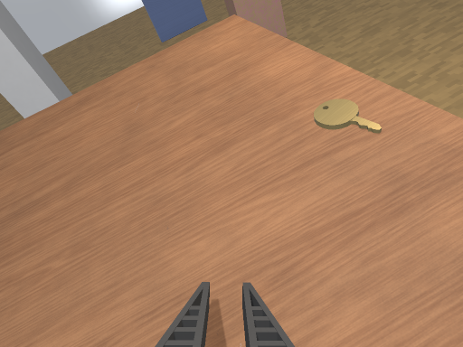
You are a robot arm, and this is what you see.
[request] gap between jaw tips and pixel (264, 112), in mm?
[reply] Around 141 millimetres.
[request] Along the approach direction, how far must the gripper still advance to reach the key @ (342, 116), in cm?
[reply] Around 6.9 centimetres.
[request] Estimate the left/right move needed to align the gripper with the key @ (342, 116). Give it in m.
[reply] 0.073 metres right.
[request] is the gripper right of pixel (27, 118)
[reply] Yes.
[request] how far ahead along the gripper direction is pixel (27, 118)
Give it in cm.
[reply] Around 25.3 centimetres.
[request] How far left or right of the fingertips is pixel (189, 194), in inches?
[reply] 0.9 inches left.
